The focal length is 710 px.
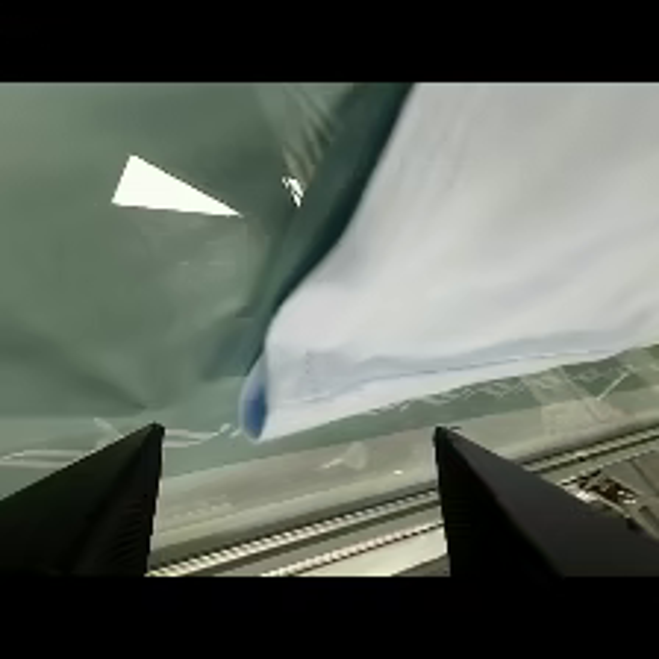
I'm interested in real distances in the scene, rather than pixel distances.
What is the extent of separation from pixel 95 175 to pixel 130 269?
0.026 m

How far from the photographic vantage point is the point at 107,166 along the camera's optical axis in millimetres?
132

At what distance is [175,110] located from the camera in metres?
0.130

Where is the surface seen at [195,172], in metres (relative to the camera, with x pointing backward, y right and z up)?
(-0.142, -0.022, 0.034)

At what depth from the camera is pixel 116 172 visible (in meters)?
0.133

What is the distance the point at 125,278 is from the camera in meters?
0.153

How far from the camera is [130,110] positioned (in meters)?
0.125

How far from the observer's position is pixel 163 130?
0.431ft

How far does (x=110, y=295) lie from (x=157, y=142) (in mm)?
38

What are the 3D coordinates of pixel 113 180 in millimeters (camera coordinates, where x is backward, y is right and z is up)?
(-134, -37, 30)

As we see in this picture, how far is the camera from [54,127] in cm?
12.1

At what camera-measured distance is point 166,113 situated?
129 mm

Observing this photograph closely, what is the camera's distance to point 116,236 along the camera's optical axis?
14.4cm

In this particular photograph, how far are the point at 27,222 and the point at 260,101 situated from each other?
5.0cm

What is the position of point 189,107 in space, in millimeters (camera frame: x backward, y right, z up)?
(-131, -22, 43)

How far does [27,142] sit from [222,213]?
44mm

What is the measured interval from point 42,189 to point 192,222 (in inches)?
1.27

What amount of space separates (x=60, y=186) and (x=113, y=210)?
12 mm
